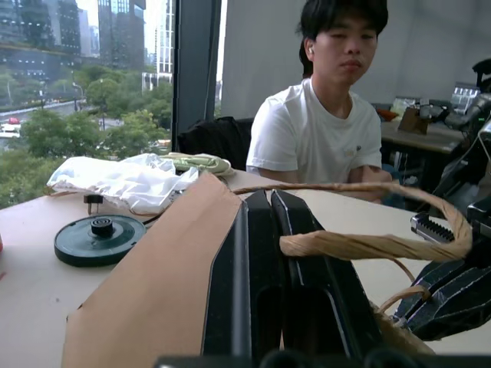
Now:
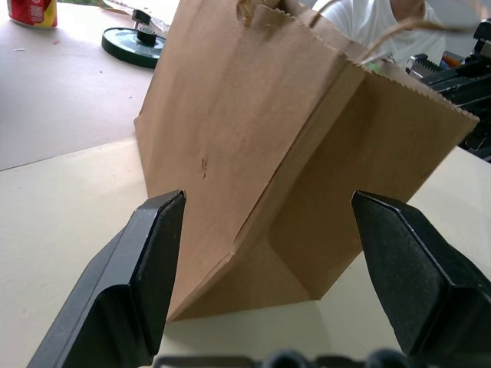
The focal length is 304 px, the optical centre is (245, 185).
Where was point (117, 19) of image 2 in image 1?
[68, 205]
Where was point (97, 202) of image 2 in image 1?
out of view
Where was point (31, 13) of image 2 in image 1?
out of view
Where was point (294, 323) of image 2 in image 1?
out of view
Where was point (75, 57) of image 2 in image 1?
[26, 288]
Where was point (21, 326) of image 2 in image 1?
out of view
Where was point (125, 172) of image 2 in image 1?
out of view
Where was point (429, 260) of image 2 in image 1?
on the gripper
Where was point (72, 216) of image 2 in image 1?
out of view
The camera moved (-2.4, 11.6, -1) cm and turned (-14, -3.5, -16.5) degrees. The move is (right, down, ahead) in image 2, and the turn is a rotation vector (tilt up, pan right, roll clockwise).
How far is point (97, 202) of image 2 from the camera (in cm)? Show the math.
Match in image 1: out of view, so can't triangulate
Depth by eye ≈ 20.4 cm
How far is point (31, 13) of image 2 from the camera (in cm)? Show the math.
Match in image 1: out of view, so can't triangulate
Depth by eye ≈ 36.6 cm
